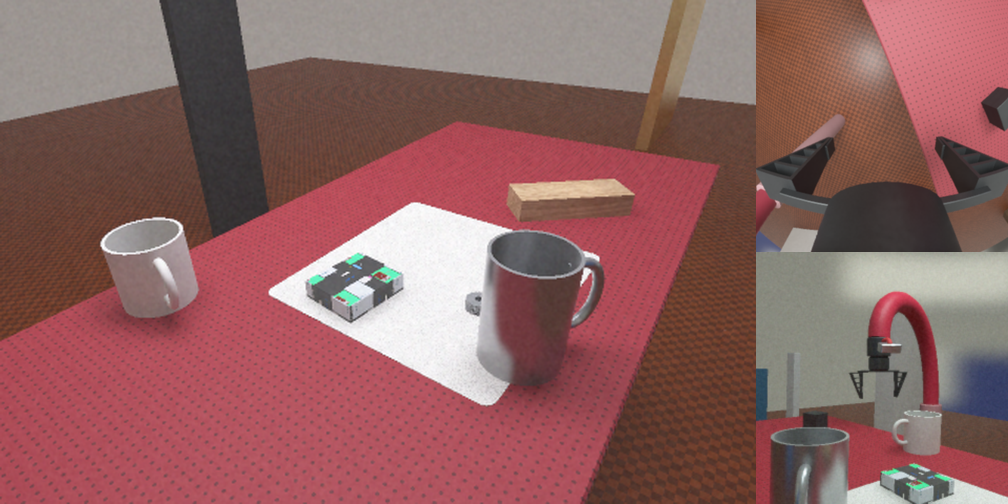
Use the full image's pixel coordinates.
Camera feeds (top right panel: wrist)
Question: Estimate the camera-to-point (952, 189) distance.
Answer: 27.4 centimeters

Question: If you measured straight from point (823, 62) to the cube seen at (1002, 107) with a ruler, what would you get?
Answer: 94.9 centimeters

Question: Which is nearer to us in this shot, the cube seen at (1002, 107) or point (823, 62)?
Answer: the cube seen at (1002, 107)

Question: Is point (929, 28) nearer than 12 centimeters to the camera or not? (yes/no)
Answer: no

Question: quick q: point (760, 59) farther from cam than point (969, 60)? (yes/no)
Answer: yes

